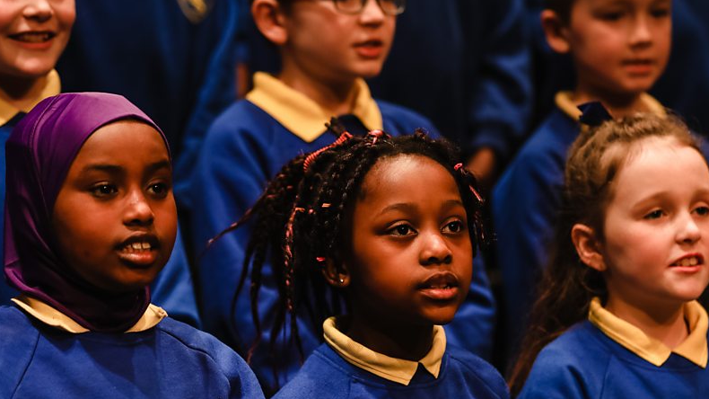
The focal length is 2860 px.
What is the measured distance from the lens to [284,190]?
575 cm

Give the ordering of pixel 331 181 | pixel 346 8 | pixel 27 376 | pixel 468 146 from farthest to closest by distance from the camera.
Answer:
pixel 468 146 > pixel 346 8 > pixel 331 181 > pixel 27 376

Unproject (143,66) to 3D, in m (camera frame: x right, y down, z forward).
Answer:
(-0.56, -0.35, 7.58)

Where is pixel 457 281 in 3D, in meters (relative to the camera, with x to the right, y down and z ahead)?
(0.19, 0.15, 5.29)

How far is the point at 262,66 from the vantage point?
8.50 meters

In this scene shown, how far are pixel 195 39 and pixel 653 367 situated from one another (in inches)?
93.7

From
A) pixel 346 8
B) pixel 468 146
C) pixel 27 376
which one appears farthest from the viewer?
pixel 468 146

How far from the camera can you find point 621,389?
586 centimetres

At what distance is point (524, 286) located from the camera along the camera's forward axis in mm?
7471

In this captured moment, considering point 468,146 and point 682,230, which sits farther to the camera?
point 468,146

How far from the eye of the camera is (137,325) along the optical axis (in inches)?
191

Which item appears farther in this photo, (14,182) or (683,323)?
(683,323)

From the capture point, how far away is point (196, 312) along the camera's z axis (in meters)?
6.19

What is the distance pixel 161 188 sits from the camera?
4848 mm

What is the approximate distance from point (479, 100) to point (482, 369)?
11.0 feet

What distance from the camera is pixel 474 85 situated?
9019mm

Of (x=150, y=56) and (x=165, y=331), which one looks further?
(x=150, y=56)

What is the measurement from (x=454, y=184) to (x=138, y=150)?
864 mm

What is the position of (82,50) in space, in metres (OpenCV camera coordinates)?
(-0.70, -0.38, 7.42)

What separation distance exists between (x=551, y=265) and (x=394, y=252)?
134 cm

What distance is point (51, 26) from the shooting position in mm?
6041

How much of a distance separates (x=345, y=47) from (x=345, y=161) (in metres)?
1.60

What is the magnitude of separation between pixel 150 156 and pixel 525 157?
300 cm
